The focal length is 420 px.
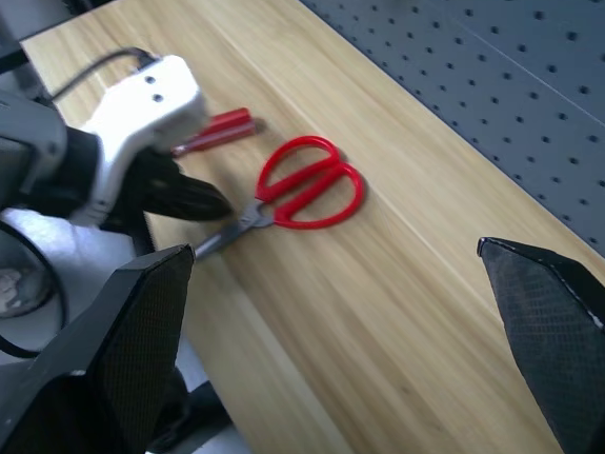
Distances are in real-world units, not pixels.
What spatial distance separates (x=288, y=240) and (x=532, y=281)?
0.256 metres

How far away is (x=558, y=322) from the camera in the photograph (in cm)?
7.5

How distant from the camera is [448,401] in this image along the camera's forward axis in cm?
27.4

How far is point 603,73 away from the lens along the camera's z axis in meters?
0.238

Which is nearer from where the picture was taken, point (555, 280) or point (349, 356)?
point (555, 280)

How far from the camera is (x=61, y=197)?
0.745ft

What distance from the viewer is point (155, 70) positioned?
0.240 meters

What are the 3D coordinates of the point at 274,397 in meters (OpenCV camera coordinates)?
(-0.019, 0.114, 0.279)

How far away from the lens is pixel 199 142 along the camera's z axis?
0.374 m

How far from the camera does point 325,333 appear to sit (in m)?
0.297

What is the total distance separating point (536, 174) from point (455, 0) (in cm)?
14.6

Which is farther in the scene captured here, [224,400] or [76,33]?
[76,33]

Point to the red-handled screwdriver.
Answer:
(213, 132)

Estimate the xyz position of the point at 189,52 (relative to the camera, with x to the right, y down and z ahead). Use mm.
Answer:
(-123, -191, 447)

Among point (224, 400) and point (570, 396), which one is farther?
point (224, 400)

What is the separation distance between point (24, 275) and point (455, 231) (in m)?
1.081

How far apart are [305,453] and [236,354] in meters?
0.078

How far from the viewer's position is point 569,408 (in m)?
0.072
